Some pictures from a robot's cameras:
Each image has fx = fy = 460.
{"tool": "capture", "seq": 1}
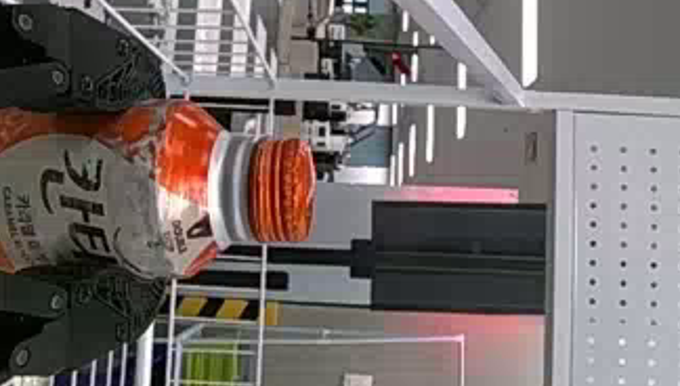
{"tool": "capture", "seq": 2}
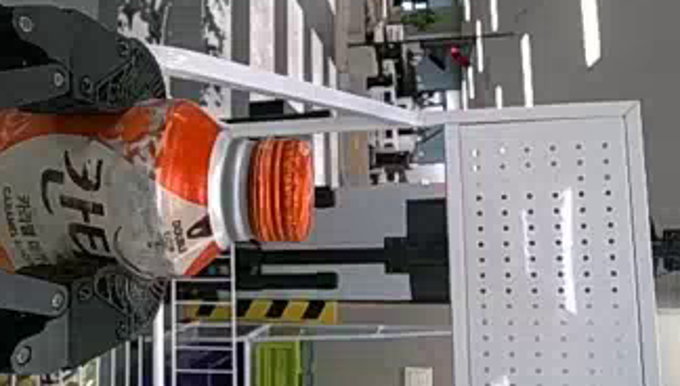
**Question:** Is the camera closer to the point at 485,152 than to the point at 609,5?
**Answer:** yes

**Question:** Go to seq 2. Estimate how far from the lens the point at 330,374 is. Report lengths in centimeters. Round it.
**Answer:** 214

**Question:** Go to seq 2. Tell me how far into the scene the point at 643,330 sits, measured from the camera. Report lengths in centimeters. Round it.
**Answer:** 45

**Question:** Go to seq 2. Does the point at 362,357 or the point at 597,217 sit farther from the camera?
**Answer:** point at 362,357

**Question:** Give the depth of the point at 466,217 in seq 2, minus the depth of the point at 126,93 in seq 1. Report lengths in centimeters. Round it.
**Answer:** 35

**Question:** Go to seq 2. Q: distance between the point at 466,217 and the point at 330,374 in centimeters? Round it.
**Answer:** 187

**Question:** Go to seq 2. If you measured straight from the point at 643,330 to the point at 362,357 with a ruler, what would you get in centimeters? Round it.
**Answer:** 180

